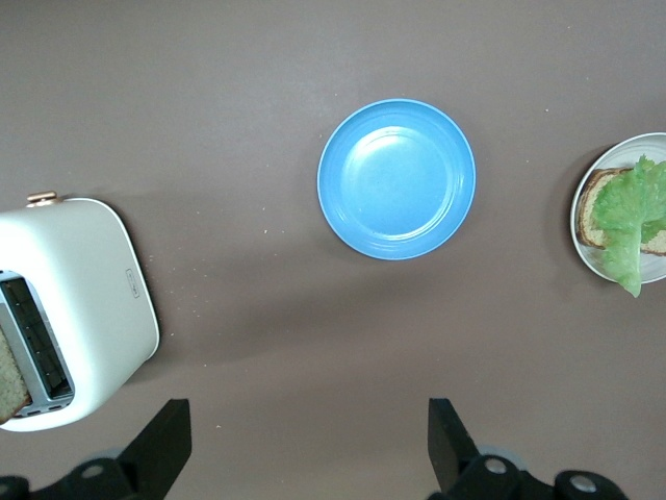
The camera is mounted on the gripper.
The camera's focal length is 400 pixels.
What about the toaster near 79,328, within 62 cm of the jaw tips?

yes

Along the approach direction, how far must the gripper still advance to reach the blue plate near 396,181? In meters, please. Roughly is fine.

0.36 m

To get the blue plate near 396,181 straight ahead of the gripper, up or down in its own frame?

up

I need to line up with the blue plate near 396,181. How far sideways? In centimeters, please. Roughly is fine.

9 cm to the right

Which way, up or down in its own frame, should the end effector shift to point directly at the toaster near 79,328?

down

